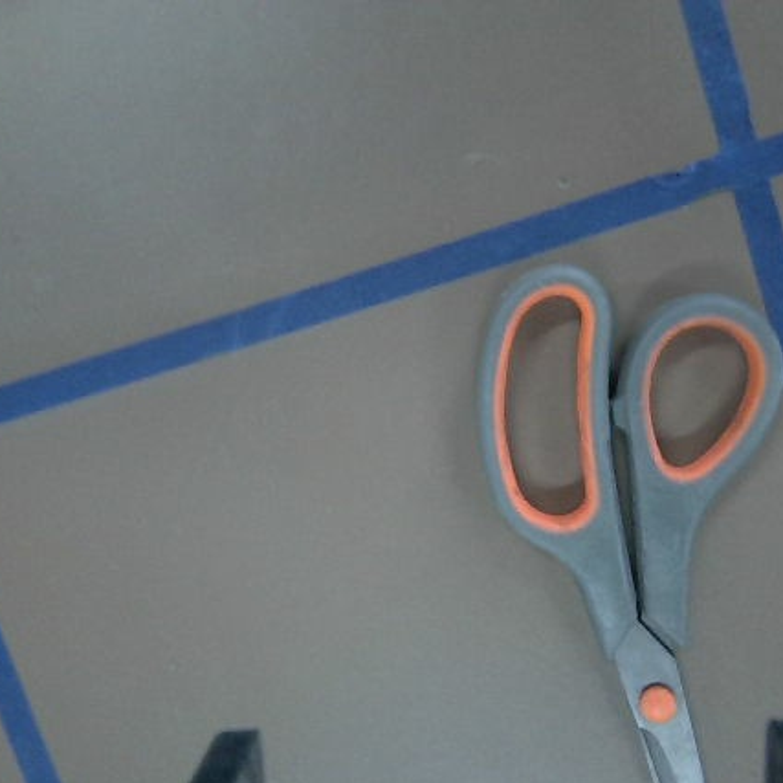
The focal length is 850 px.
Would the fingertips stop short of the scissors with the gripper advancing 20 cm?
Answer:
no
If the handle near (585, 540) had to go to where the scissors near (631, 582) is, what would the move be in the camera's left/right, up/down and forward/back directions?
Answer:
right by 1.3 cm / down by 1.2 cm / forward by 0.4 cm
